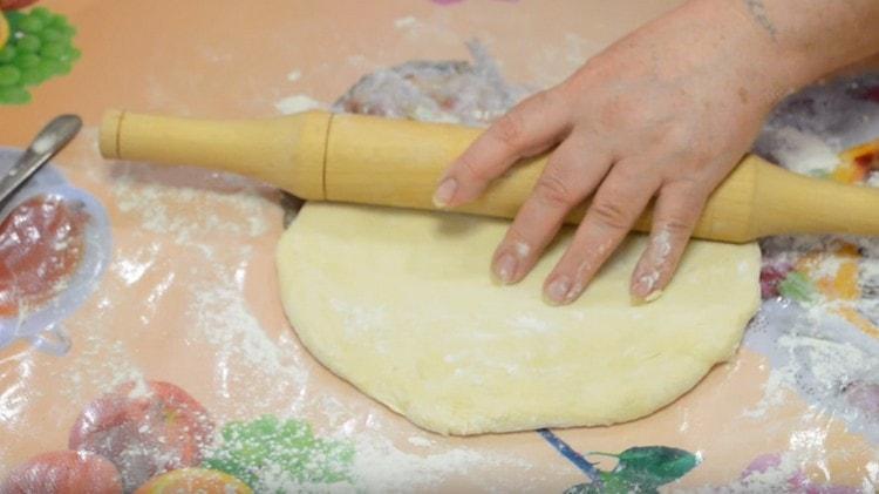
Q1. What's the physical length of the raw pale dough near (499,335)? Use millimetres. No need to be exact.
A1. 255 mm.

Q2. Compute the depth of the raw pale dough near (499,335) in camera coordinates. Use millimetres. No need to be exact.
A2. The raw pale dough near (499,335) sits about 884 mm away.

